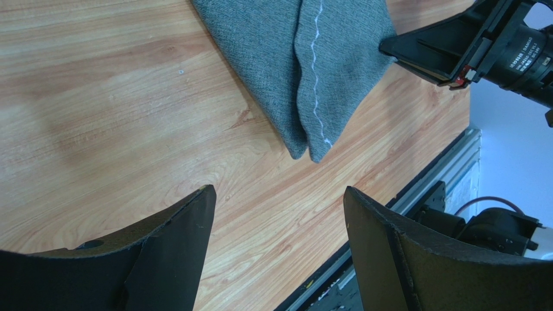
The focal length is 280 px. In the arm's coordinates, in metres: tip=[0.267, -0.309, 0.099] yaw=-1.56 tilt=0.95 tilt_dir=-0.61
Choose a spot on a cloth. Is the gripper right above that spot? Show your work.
Cloth: pixel (298, 46)
Spot straight below the gripper: (206, 168)
Gap right in the image ≈ 0.082 m
Gap up in the image ≈ 0.101 m
Image right, in the arm's axes = (cos(yaw), sin(yaw)) = (cos(-1.56), sin(-1.56)) = (0.011, -1.000)
Image up, in the arm's axes = (-sin(yaw), cos(yaw)) = (1.000, 0.011)
Move = gap right · image right + gap up · image up = 0.082 · (0.011, -1.000) + 0.101 · (1.000, 0.011) = (0.102, -0.081) m
Target = tip + move = (0.267, -0.309) + (0.102, -0.081) = (0.369, -0.390) m
Length of the move = √(0.102² + (-0.081)²) = 0.130 m
Lined up (within 0.02 m)? 0.130 ≥ 0.02, so no
